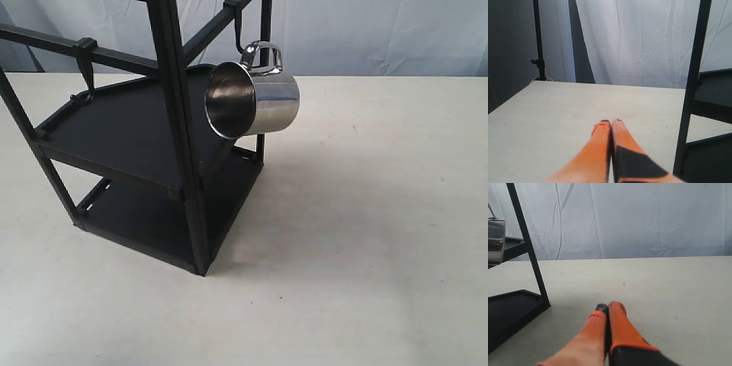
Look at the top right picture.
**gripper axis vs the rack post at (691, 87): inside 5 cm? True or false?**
false

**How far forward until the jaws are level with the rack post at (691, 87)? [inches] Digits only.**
4.9

